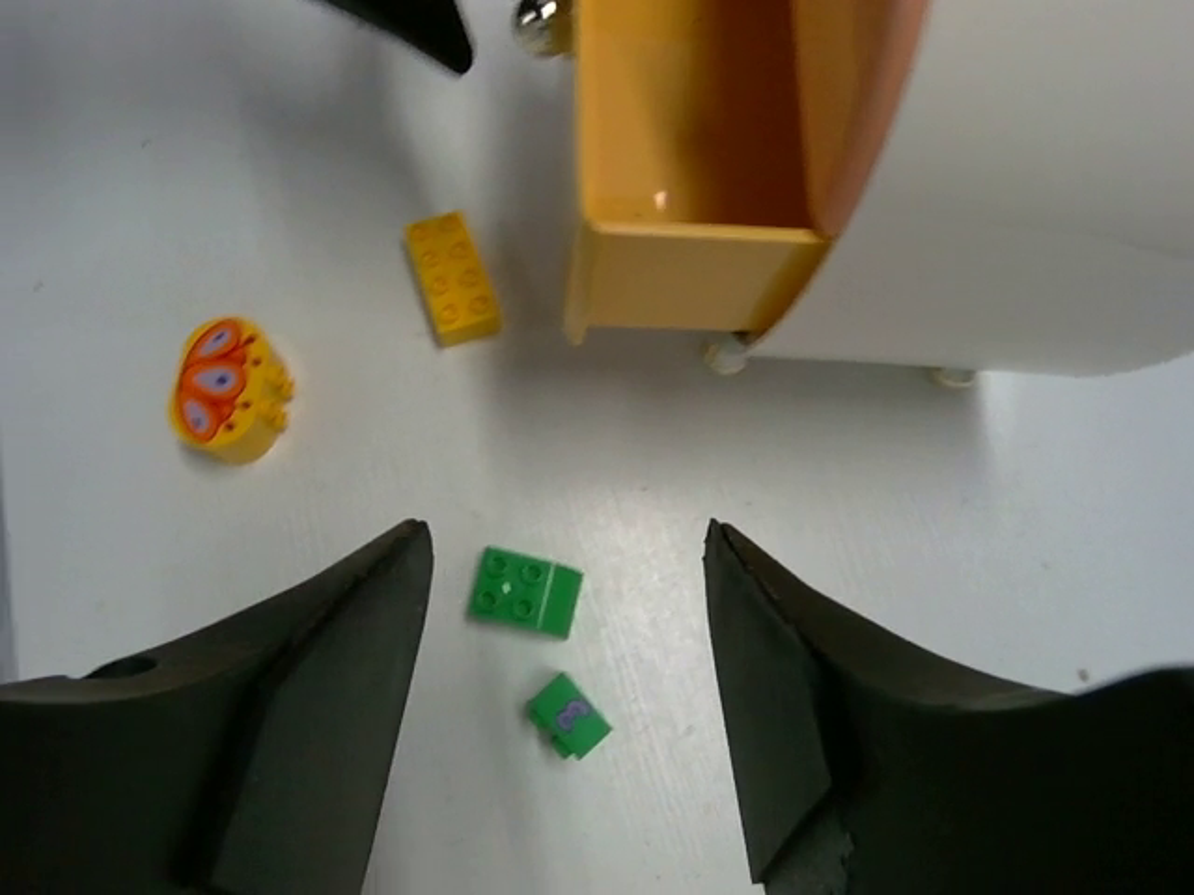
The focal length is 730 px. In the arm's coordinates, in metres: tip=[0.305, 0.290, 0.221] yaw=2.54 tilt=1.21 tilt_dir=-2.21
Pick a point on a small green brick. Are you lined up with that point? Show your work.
Small green brick: at (525, 592)
Spot straight below the gripper: (533, 624)
Offset right in the picture ≈ -0.004 m
Offset up in the picture ≈ 0.014 m
Picture right, in the arm's axes = (cos(yaw), sin(yaw)) = (cos(2.54), sin(2.54)) = (-0.824, 0.566)
Picture up, in the arm's axes = (-sin(yaw), cos(yaw)) = (-0.566, -0.824)
Move = offset right × picture right + offset up × picture up = -0.004 × (-0.824, 0.566) + 0.014 × (-0.566, -0.824) = (-0.005, -0.014) m
Goal = tip + move = (0.305, 0.290) + (-0.005, -0.014) = (0.300, 0.276) m
Distance to move = √((-0.005)² + (-0.014)²) = 0.015 m
Lined up (within 0.02 m)? 0.015 < 0.02, so yes
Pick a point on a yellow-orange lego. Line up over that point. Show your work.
Yellow-orange lego: at (458, 289)
Spot straight below the gripper: (533, 624)
Offset right in the picture ≈ -0.044 m
Offset up in the picture ≈ 0.161 m
Picture right, in the arm's axes = (cos(yaw), sin(yaw)) = (cos(2.54), sin(2.54)) = (-0.824, 0.566)
Picture up, in the arm's axes = (-sin(yaw), cos(yaw)) = (-0.566, -0.824)
Move = offset right × picture right + offset up × picture up = -0.044 × (-0.824, 0.566) + 0.161 × (-0.566, -0.824) = (-0.055, -0.158) m
Goal = tip + move = (0.305, 0.290) + (-0.055, -0.158) = (0.250, 0.132) m
Distance to move = √((-0.055)² + (-0.158)²) = 0.167 m
Already lined up (within 0.02 m)? 0.167 ≥ 0.02, so no
